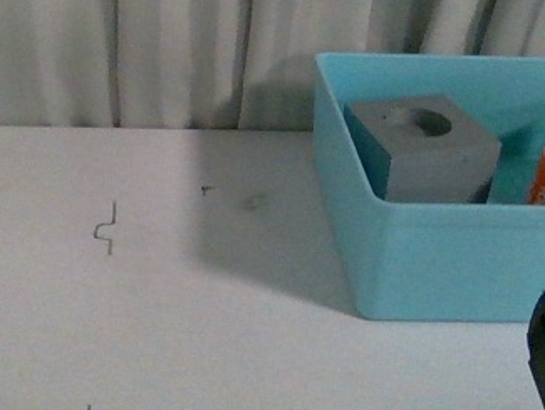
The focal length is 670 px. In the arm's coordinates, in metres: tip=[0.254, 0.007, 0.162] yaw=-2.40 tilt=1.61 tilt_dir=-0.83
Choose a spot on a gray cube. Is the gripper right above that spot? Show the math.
Gray cube: at (426, 153)
Where the gripper would land: below the picture
Offset right in the picture ~ 0.176 m
Offset up in the picture ~ 0.351 m
Picture right, in the arm's axes = (cos(yaw), sin(yaw)) = (cos(-2.40), sin(-2.40)) = (-0.737, -0.675)
Picture up, in the arm's axes = (-sin(yaw), cos(yaw)) = (0.675, -0.737)
Move = offset right * picture right + offset up * picture up = 0.176 * (-0.737, -0.675) + 0.351 * (0.675, -0.737) = (0.107, -0.377) m
Target = tip + move = (0.254, 0.007) + (0.107, -0.377) = (0.361, -0.370) m
Distance to move = sqrt(0.107**2 + (-0.377)**2) = 0.392 m
Lined up (within 0.02 m)? 0.392 >= 0.02, so no
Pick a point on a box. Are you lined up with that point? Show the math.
Box: at (420, 259)
Where the gripper would land: below the picture
Offset right in the picture ~ 0.150 m
Offset up in the picture ~ 0.263 m
Picture right, in the arm's axes = (cos(yaw), sin(yaw)) = (cos(-2.40), sin(-2.40)) = (-0.737, -0.675)
Picture up, in the arm's axes = (-sin(yaw), cos(yaw)) = (0.675, -0.737)
Move = offset right * picture right + offset up * picture up = 0.150 * (-0.737, -0.675) + 0.263 * (0.675, -0.737) = (0.067, -0.295) m
Target = tip + move = (0.254, 0.007) + (0.067, -0.295) = (0.321, -0.288) m
Distance to move = sqrt(0.067**2 + (-0.295)**2) = 0.303 m
Lined up (within 0.02 m)? 0.303 >= 0.02, so no
